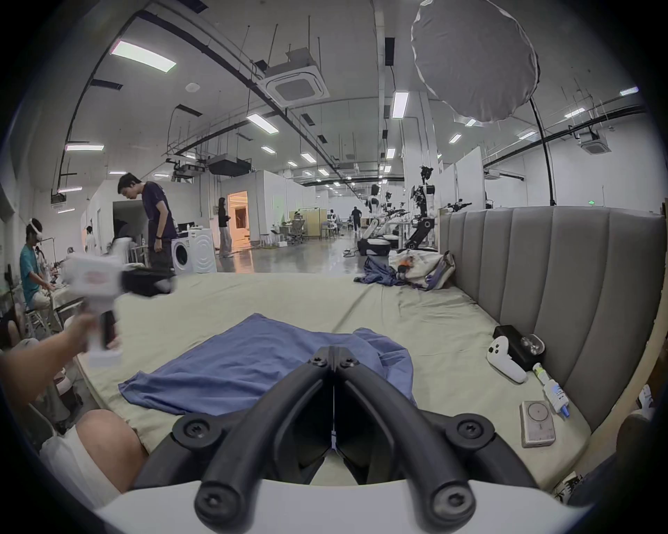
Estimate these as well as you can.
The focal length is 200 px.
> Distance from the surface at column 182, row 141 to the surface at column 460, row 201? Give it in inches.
~319.8in
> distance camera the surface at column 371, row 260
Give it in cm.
~112.2cm
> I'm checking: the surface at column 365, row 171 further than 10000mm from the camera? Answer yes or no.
no
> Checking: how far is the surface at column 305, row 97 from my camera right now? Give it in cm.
~286.0cm
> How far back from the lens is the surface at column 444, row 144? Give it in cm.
~551.8cm
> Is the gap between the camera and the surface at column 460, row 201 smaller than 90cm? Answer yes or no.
no
